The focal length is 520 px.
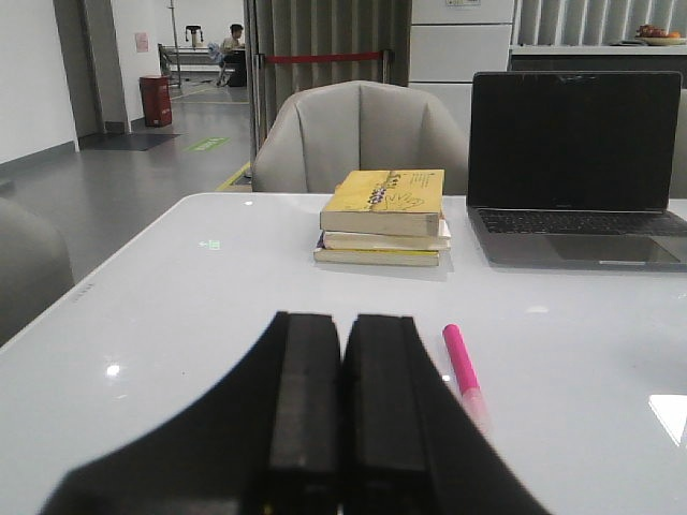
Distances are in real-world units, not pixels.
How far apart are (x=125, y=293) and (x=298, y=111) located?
2.277ft

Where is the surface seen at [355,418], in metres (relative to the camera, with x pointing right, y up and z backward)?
(0.002, -0.028, -0.081)

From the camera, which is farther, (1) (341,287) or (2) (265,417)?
(1) (341,287)

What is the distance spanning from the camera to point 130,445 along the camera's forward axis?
0.071 m

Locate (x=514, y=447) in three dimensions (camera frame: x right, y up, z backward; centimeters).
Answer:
(11.5, -14.5, -35.9)

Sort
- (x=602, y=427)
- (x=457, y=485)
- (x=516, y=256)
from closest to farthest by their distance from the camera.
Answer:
(x=457, y=485) < (x=602, y=427) < (x=516, y=256)

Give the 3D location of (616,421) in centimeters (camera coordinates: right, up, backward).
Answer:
(19.7, -13.6, -38.4)

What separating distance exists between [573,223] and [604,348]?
31.8 centimetres

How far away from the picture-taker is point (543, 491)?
1.065ft

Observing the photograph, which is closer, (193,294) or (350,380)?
(350,380)

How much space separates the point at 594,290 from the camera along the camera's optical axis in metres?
0.578

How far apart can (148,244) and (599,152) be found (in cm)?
67.0

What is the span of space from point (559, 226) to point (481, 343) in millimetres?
333

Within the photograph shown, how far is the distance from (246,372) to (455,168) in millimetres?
1055

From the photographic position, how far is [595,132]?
0.796 metres

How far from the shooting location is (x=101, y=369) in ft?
1.462

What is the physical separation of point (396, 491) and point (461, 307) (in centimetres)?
49.0

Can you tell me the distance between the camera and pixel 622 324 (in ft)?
1.679

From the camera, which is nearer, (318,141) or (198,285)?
(198,285)

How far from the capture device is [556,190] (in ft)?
2.675

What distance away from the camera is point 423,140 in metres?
1.162

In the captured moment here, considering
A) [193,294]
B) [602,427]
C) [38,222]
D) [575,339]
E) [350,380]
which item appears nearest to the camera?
[350,380]

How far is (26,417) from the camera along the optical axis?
1.276ft
